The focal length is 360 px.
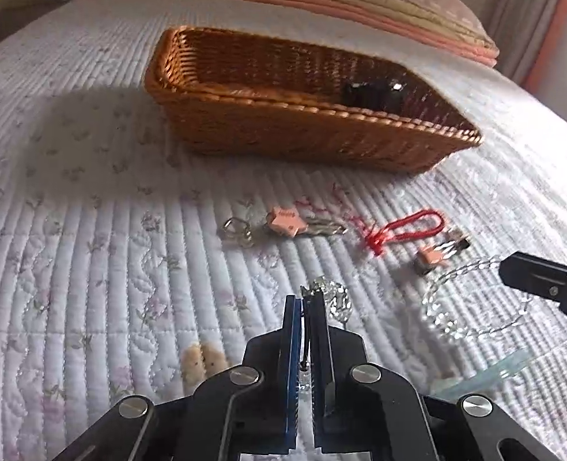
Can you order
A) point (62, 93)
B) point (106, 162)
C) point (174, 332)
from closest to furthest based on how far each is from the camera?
1. point (174, 332)
2. point (106, 162)
3. point (62, 93)

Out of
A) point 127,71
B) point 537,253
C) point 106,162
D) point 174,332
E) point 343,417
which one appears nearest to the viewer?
point 343,417

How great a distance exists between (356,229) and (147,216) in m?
0.137

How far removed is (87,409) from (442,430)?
0.436ft

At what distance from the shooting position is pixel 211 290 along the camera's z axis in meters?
0.179

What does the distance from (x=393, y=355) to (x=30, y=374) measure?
0.590ft

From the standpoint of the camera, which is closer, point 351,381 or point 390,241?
point 351,381

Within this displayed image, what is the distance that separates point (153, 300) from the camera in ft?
0.545

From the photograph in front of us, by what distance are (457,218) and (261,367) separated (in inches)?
9.92

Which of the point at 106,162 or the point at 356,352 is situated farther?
the point at 106,162

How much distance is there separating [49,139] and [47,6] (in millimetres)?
1512

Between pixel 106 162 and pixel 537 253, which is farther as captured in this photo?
pixel 537 253

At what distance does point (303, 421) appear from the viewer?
138 mm

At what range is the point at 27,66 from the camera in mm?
336

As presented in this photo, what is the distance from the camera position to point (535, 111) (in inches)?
33.10

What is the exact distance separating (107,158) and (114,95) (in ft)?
0.378

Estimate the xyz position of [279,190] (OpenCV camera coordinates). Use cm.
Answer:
(-0.3, -2.8, 25.1)

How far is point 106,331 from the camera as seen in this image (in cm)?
14.7

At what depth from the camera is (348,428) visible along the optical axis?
0.236 feet

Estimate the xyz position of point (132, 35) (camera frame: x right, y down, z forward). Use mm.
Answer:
(-249, -308, 471)

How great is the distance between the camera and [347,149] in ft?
0.911

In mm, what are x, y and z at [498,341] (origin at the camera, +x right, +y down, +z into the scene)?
(136, 72, 189)

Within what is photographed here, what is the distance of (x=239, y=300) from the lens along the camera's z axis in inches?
7.05
